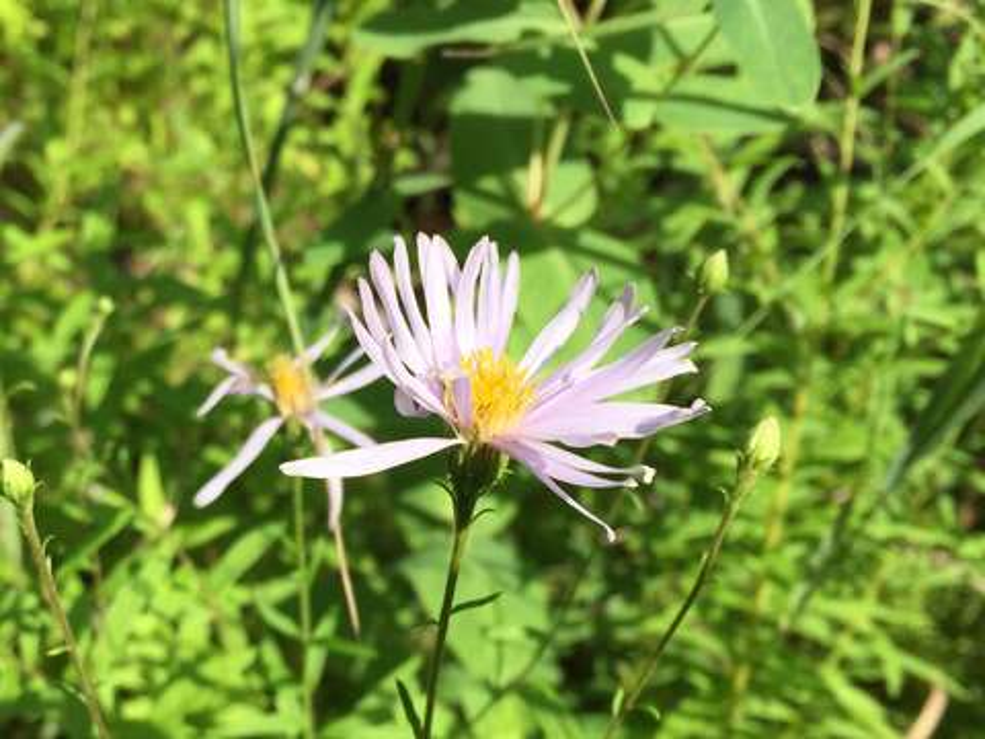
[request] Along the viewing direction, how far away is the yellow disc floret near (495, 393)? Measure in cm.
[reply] around 17cm
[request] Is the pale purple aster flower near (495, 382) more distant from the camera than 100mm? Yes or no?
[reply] yes
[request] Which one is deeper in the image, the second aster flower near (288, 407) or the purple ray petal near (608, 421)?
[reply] the second aster flower
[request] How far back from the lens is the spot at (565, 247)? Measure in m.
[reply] around 0.26m
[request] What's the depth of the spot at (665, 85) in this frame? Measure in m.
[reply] around 0.24m
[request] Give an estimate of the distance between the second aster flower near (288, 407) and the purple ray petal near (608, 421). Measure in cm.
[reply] around 6cm
